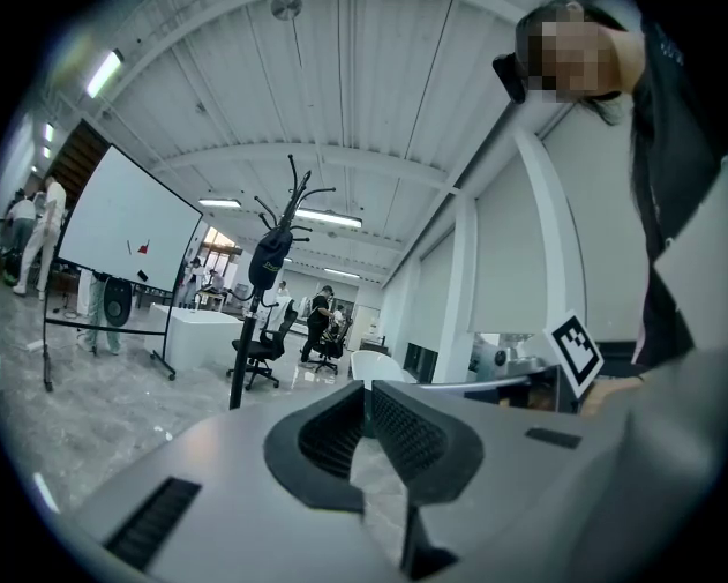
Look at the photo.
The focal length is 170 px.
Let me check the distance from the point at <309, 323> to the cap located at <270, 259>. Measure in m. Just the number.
2.68

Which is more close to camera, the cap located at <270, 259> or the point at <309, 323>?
cap located at <270, 259>

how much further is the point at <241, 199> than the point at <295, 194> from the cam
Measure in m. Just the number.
2.36

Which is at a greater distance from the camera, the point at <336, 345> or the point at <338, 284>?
point at <338, 284>

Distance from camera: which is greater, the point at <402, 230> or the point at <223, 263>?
point at <223, 263>

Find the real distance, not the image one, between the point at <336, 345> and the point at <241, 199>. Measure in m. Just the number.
3.75

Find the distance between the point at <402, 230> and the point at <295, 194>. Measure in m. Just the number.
2.75

